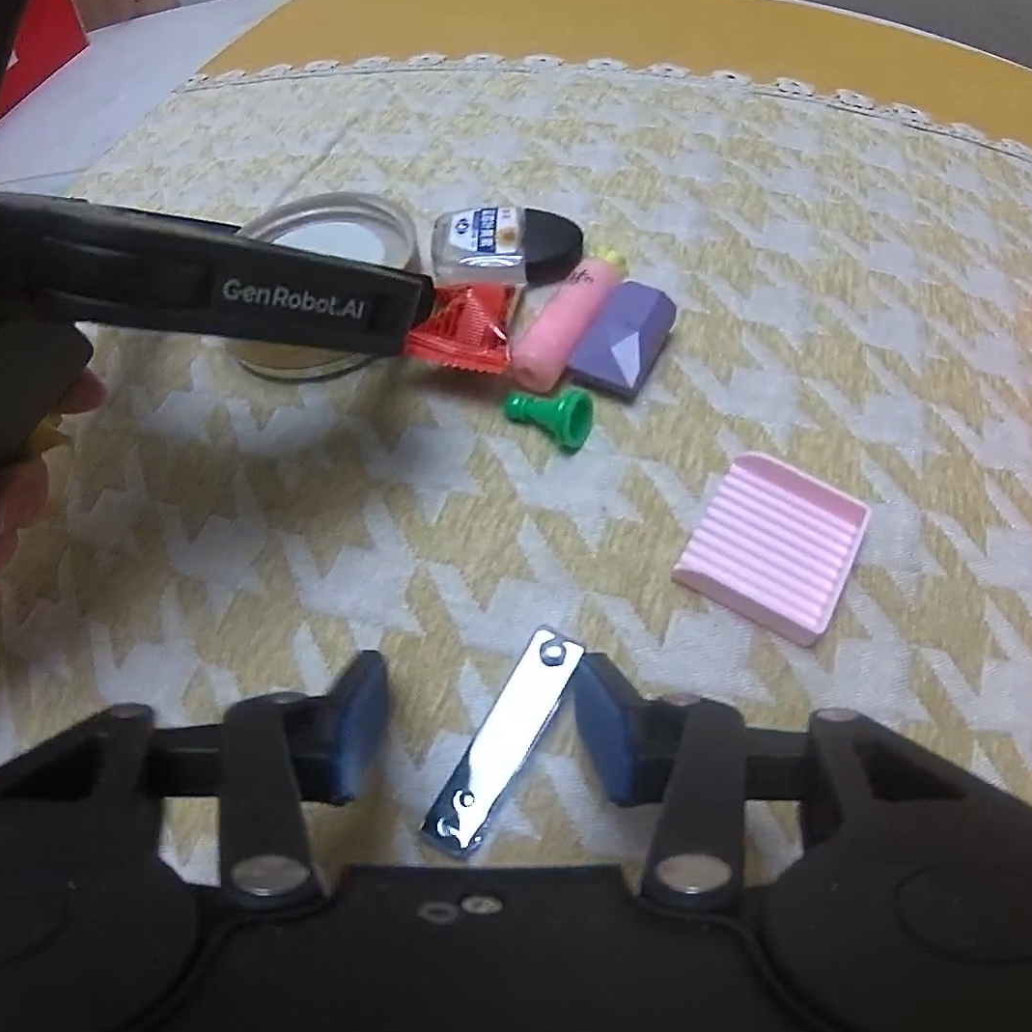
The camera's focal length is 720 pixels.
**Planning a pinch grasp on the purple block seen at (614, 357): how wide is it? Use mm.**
about 22 millimeters

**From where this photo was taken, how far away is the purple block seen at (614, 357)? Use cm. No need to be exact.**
about 21 centimeters

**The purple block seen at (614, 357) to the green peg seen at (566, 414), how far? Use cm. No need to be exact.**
about 3 centimeters

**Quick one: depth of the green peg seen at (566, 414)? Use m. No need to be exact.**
about 0.20 meters

